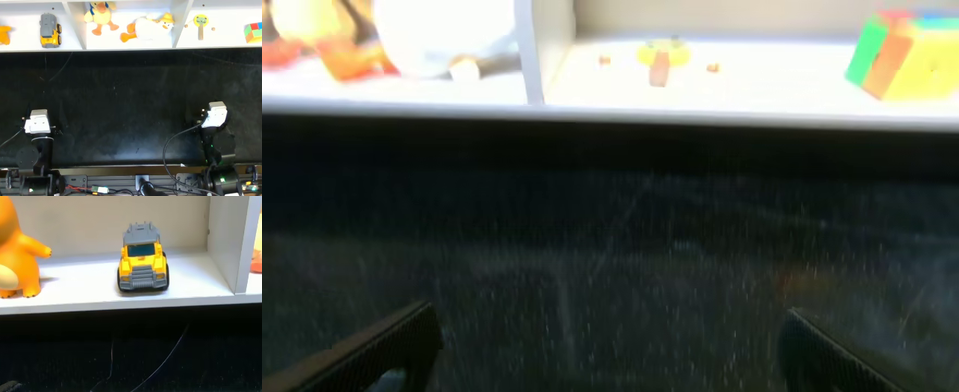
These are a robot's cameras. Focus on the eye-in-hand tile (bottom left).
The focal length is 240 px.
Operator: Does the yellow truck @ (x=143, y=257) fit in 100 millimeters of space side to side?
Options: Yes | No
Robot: Yes
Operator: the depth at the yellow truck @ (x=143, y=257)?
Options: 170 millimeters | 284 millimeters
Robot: 284 millimeters
